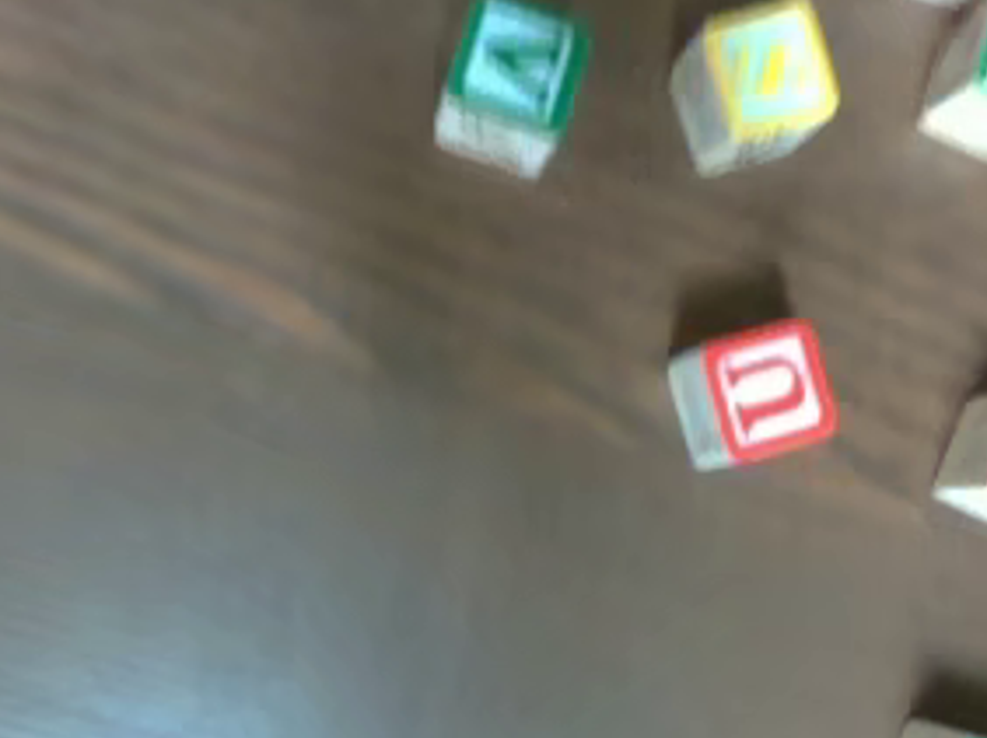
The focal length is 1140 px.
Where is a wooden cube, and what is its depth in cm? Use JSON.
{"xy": [754, 78], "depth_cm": 28.6}
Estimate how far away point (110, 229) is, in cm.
28.9
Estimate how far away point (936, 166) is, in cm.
32.7
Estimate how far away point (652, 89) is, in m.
0.313
